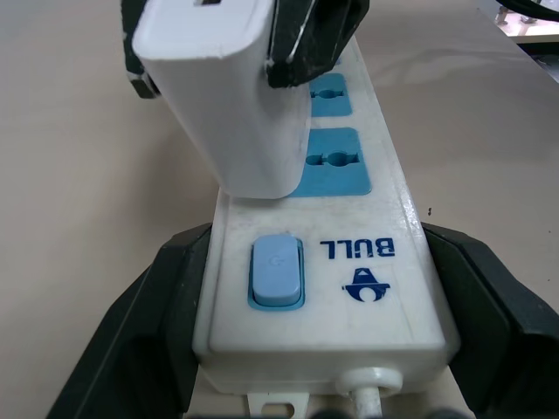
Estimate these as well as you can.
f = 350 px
The range from the camera to the power strip seen at (349, 263) is 3.3 inches.
The range from the camera to the charger seen at (231, 105) is 2.4 inches.
The range from the camera to point (209, 272) is 3.3 inches.
The range from the camera to point (285, 312) is 3.0 inches.
